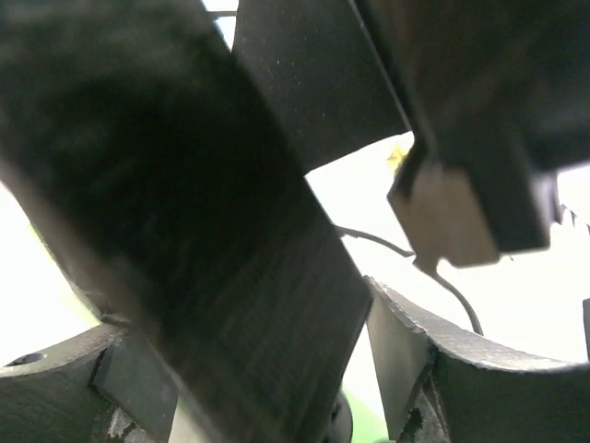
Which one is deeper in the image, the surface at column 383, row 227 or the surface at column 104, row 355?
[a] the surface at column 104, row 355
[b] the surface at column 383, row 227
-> b
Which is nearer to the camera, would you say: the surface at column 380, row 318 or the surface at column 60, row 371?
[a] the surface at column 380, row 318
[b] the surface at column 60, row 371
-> b
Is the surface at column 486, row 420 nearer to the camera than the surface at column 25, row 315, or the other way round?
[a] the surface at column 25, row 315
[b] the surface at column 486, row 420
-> b
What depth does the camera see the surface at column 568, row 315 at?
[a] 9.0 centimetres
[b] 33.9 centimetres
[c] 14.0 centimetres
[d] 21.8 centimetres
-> b
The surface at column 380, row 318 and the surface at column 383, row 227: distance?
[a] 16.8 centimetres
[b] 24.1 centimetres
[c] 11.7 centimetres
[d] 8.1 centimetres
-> a
